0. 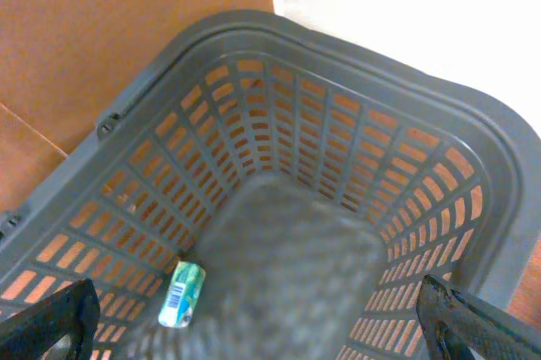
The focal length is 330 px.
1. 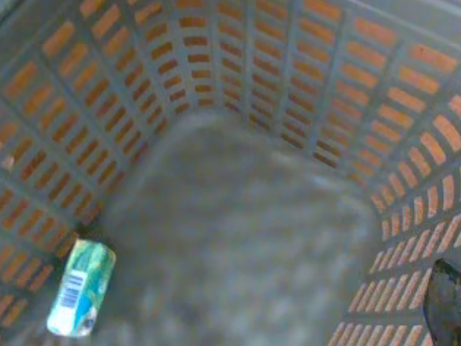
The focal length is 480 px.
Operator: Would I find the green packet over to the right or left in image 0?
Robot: left
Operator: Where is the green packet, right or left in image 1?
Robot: left
